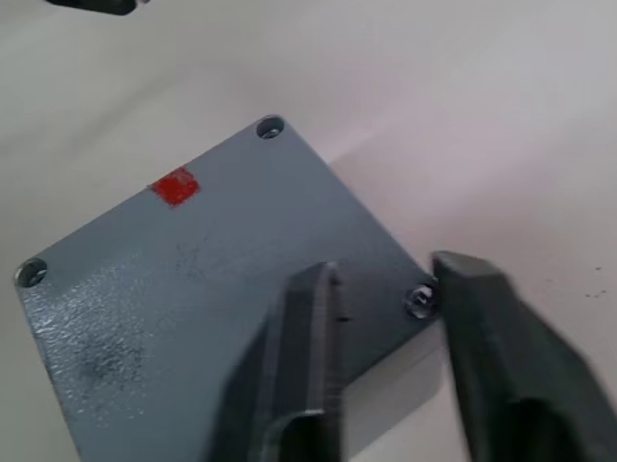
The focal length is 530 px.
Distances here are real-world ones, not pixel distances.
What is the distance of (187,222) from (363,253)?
43 mm

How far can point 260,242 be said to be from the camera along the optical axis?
116 mm

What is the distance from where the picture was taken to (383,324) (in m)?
0.098

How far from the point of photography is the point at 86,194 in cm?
21.3

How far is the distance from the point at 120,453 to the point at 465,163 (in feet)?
0.451

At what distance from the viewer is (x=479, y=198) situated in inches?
6.72

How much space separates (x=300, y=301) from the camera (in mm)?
95

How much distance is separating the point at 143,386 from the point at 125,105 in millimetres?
163

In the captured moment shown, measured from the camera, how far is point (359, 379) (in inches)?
3.78

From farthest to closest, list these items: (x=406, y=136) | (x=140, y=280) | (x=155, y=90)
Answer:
(x=155, y=90), (x=406, y=136), (x=140, y=280)

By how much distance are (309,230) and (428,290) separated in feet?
0.097

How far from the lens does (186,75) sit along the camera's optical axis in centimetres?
23.8

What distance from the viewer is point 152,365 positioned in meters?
0.106

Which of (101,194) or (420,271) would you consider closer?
(420,271)

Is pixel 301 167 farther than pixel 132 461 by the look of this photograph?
Yes

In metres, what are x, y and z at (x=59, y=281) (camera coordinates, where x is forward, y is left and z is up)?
(0.123, 0.056, -0.011)

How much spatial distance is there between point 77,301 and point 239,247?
0.038m

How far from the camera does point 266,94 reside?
0.220 meters

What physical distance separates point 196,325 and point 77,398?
27 millimetres

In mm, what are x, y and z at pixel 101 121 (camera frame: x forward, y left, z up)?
(234, 88, 47)

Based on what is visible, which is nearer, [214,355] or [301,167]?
[214,355]

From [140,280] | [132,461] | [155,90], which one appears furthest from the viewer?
[155,90]

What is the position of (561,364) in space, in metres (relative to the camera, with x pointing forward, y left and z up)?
(0.066, -0.033, -0.018)
